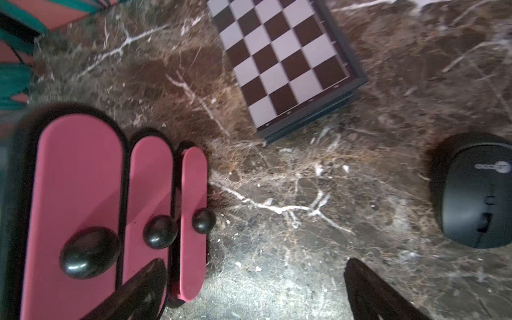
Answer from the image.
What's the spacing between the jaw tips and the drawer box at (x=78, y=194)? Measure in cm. 13.0
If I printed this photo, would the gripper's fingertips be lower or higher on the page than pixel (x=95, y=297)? higher
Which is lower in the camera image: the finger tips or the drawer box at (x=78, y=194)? the finger tips
